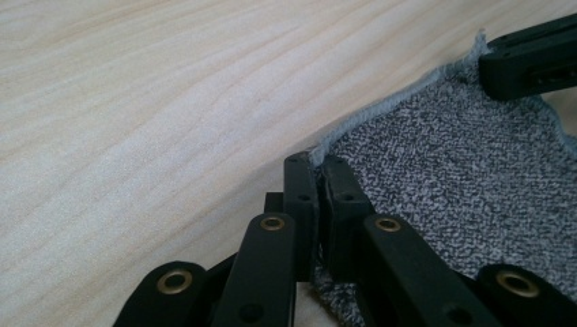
> Camera distance of the grey towel at (462, 177)?
A. 11.3 centimeters B. 23.4 centimeters
A.
> What distance is there between pixel (471, 78) and the grey towel at (462, 177)?
A. 5.7 centimeters B. 16.6 centimeters C. 9.8 centimeters
A.
> How far does the camera sit from pixel (471, 78)?
A. 144.7 centimeters B. 66.4 centimeters C. 14.0 centimeters D. 30.5 centimeters
C.
> i need the depth for pixel (56, 314)
A. 8.9 centimeters B. 2.0 centimeters C. 4.2 centimeters D. 18.9 centimeters
A.
> For pixel (191, 93) and pixel (95, 230), whose distance to the camera is larger?
A. pixel (191, 93) B. pixel (95, 230)
A.
> Is pixel (85, 89) nearer to the point the photo was taken from than pixel (61, 269)?
A. No B. Yes
A.
> From this vantage point, how far off is pixel (188, 179)?
A. 7.0 centimeters B. 2.8 centimeters C. 11.1 centimeters D. 4.5 centimeters
C.
